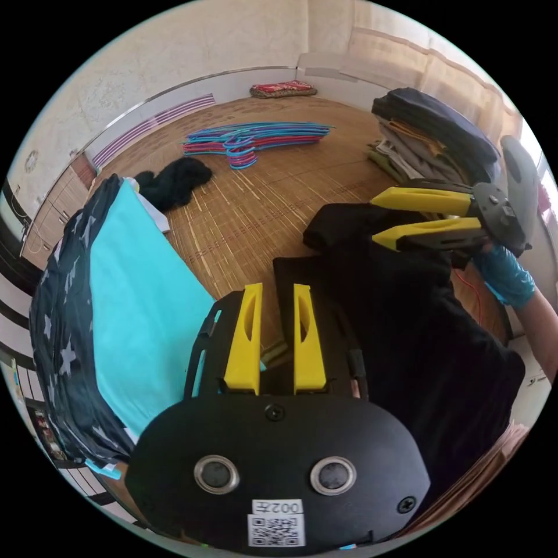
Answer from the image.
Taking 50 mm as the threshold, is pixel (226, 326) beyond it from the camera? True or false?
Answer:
true
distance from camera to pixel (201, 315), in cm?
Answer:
21.4 cm
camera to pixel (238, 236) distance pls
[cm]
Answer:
28.0 cm
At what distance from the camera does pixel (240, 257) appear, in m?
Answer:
0.262 m
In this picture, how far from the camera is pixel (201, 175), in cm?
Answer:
32.3 cm
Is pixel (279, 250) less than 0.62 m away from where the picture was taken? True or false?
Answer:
true
